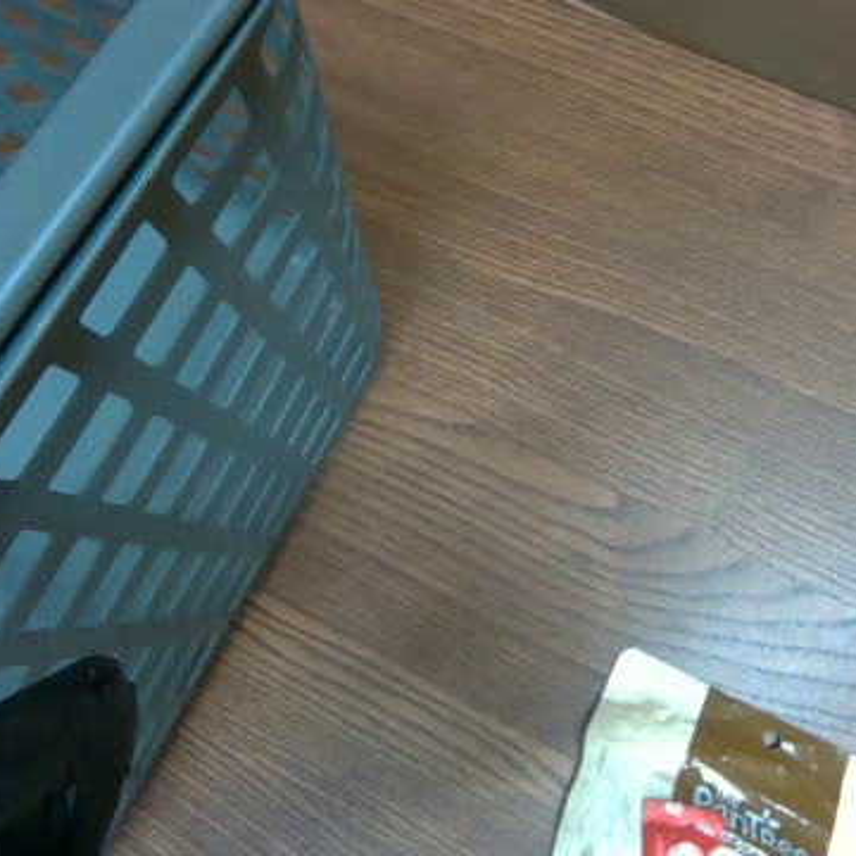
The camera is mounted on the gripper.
Query: I need to line up with the brown snack bag seen at (683,747). How far sideways (metres)? Answer in a sentence.
Result: The arm's lateral step to align the jaws with the brown snack bag seen at (683,747) is 0.067 m right.
Query: Exercise: find the lateral displacement from the fingertips to the grey basket seen at (65,436). I need it in metres. Answer in a sentence.
Result: The arm's lateral step to align the jaws with the grey basket seen at (65,436) is 0.112 m left.
Query: by how far is the brown snack bag seen at (683,747) above or below the gripper axis in the wrist cam image
I need it in metres. Answer in a sentence.
Result: In the tool frame, the brown snack bag seen at (683,747)'s up/down displacement from the approach line is 0.208 m down.
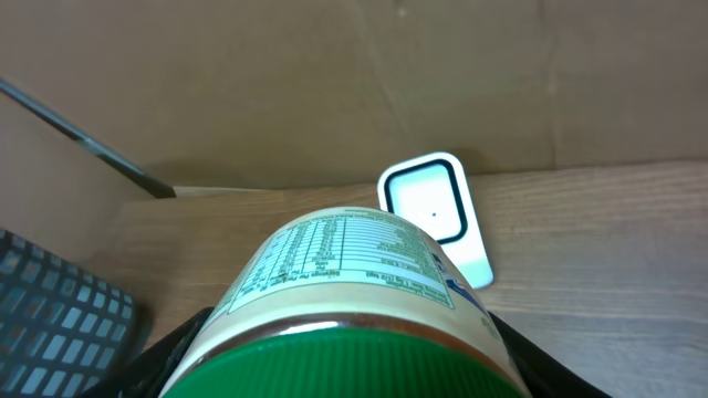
Query: by how far is the green-lidded jar seen at (350,316) above or below the gripper axis in the wrist cam image
I need it in metres. Answer in a sentence.
Result: In the tool frame, the green-lidded jar seen at (350,316)'s up/down displacement from the approach line is 0.028 m up.
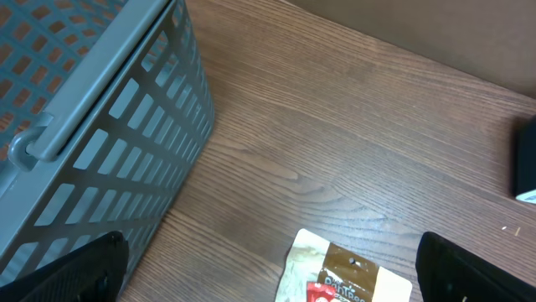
Query: by how far is the snack bag seen at (321,263) above or below the gripper axis in the wrist cam image
I need it in metres. Answer in a sentence.
Result: In the tool frame, the snack bag seen at (321,263)'s up/down displacement from the approach line is 0.208 m down.
